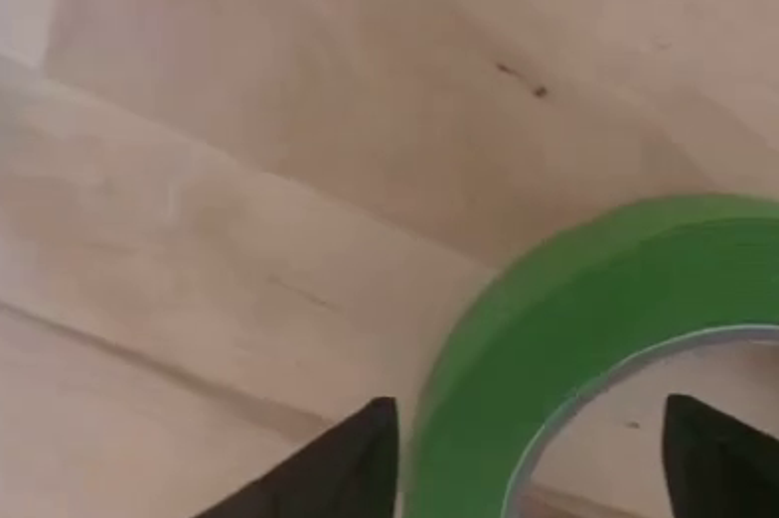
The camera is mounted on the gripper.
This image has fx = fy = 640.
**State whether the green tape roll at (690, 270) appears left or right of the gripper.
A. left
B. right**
B

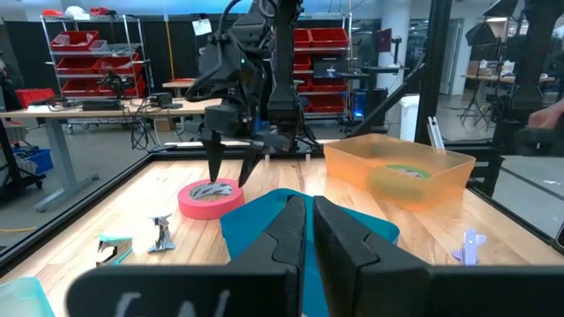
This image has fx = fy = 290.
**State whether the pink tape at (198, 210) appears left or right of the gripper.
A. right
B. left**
B

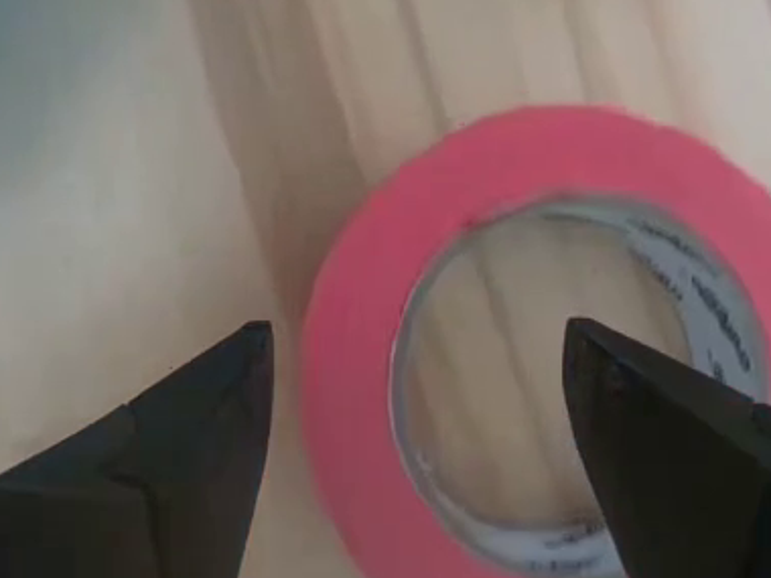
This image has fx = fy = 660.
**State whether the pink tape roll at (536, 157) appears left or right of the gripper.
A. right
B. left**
A

